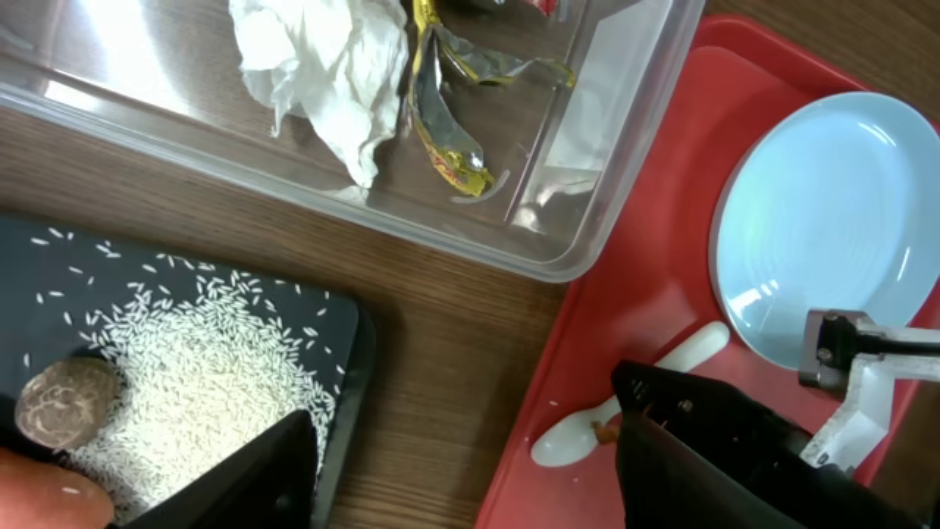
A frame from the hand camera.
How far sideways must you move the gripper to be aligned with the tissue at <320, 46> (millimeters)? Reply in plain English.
Centering the tool tip on the tissue at <320, 46> calls for a sideways translation of 69 mm to the left.
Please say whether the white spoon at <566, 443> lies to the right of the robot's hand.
Yes.
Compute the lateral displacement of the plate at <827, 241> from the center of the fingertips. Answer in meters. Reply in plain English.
In the left-right direction, the plate at <827, 241> is displaced from the claw by 0.251 m to the right.
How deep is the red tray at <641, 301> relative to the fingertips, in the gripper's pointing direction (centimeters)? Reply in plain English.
The along-axis distance from the fingertips to the red tray at <641, 301> works out to 20.1 cm.
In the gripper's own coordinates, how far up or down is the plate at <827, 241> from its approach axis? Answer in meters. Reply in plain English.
In the end effector's frame, the vertical correction needed to align with the plate at <827, 241> is 0.058 m down.
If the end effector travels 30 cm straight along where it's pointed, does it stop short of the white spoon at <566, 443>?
No.
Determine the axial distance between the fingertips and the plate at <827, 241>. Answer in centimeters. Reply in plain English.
The fingertips would draw even with the plate at <827, 241> after a forward move of 23.5 cm.
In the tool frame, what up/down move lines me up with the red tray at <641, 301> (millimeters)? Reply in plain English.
The gripper's vertical error to the red tray at <641, 301>, expressed in its own frame, is 87 mm down.
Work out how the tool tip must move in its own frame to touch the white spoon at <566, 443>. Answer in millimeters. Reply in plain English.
Using the gripper's own axes, the move from the fingertips to the white spoon at <566, 443> is 64 mm to the right, 172 mm down and 161 mm forward.
